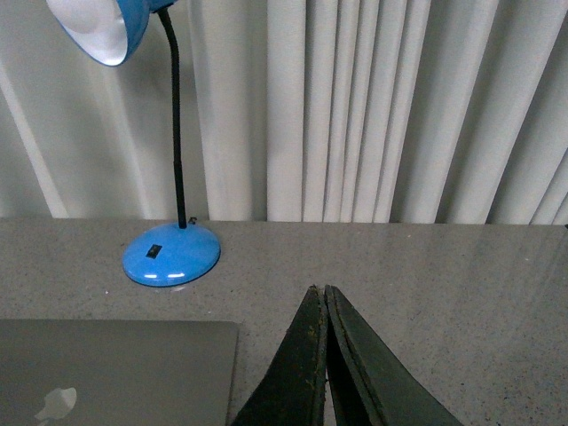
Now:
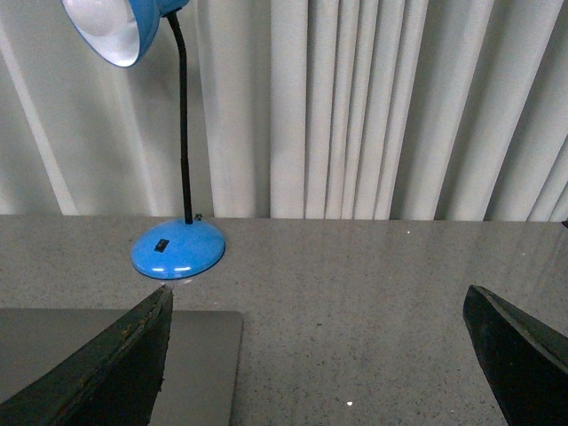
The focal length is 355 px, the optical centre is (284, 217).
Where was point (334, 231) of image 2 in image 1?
[332, 235]
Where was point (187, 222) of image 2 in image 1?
[181, 226]
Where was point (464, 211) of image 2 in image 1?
[466, 214]
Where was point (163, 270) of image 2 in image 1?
[156, 276]
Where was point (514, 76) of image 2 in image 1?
[519, 76]
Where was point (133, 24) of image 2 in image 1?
[120, 21]
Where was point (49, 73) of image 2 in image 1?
[35, 71]
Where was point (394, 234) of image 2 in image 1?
[394, 238]
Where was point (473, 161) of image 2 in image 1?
[475, 164]
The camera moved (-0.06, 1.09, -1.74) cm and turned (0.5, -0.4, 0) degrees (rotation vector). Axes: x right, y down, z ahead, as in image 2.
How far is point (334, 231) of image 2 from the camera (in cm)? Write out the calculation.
In image 1: (332, 235)
Lens distortion: small
With the camera's turn undone = (332, 235) rotated by (-0.5, 0.4, 0) degrees = (335, 238)
Shift in y = 238 − 231 = 7 px, too small to triangulate
Depth by eye ≈ 59.5 cm
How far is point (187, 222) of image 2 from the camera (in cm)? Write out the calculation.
In image 1: (181, 226)
Lens distortion: small
With the camera's turn undone = (181, 226) rotated by (-0.5, 0.4, 0) degrees = (184, 229)
Shift in y = 229 − 222 = 7 px, too small to triangulate
Depth by eye ≈ 55.6 cm
